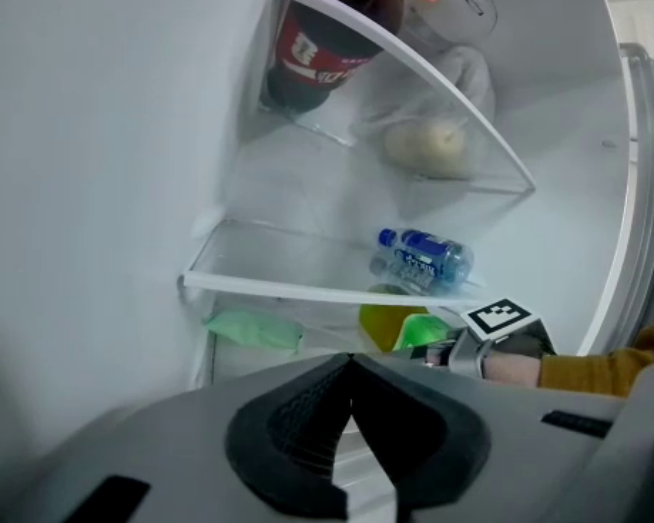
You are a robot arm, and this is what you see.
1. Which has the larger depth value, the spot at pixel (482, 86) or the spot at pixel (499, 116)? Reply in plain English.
The spot at pixel (499, 116) is more distant.
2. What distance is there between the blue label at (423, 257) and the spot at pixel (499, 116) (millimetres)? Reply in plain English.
It's about 322 millimeters.
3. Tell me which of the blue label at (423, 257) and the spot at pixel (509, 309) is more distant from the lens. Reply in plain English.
The blue label at (423, 257) is more distant.
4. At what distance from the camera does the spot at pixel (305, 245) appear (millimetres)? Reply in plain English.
Somewhere near 444 millimeters.
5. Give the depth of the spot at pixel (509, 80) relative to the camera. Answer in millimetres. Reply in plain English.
Somewhere near 229 millimeters.
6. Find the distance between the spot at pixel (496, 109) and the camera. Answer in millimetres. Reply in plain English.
I'd estimate 285 millimeters.
